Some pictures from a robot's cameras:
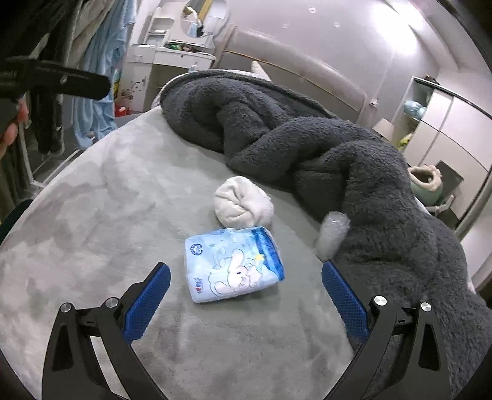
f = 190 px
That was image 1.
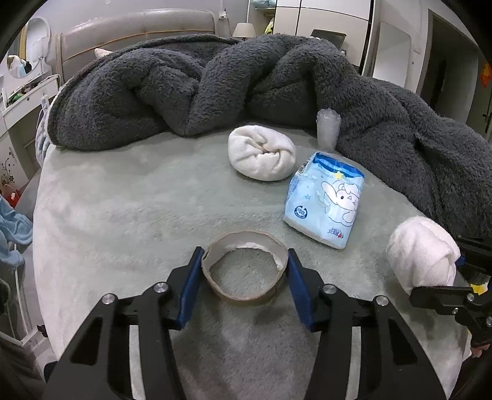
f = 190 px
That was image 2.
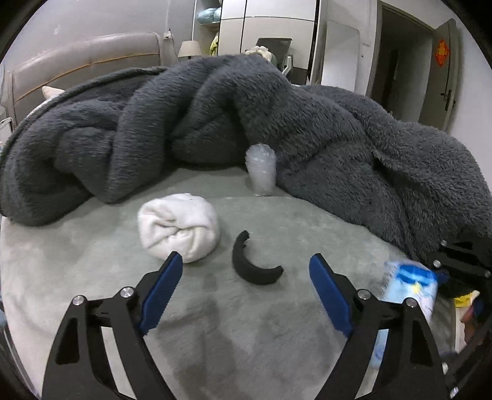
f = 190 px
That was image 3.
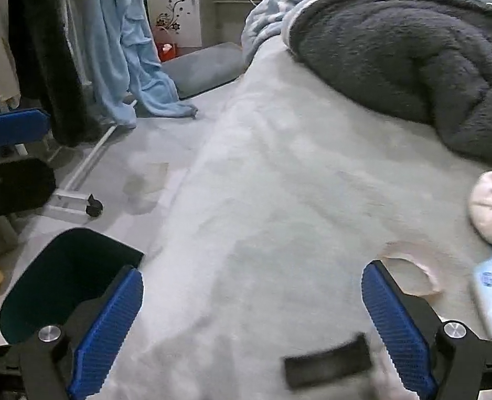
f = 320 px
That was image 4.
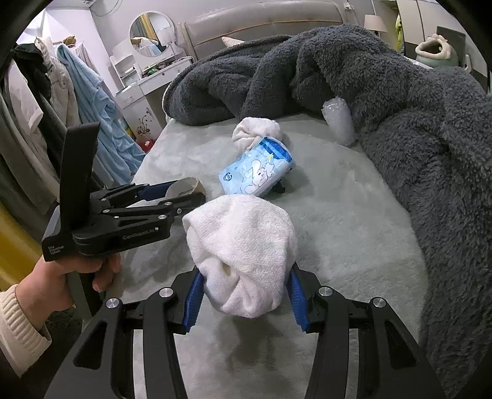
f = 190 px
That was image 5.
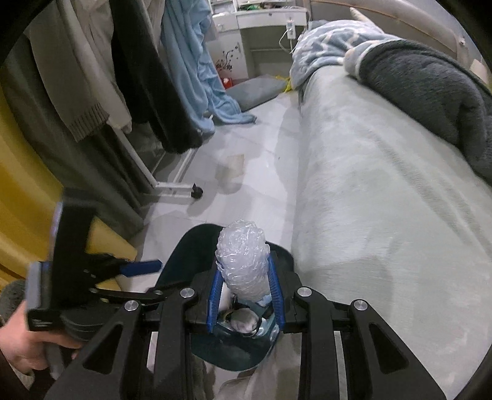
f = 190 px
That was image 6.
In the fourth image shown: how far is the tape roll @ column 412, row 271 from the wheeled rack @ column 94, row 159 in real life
Around 106.6 centimetres.
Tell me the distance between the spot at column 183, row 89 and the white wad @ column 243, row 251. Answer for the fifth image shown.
Around 37.8 centimetres.
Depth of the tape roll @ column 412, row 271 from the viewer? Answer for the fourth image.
The depth is 20.7 centimetres.
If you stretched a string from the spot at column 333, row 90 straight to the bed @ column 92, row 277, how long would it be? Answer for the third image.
Looks like 44.2 centimetres.
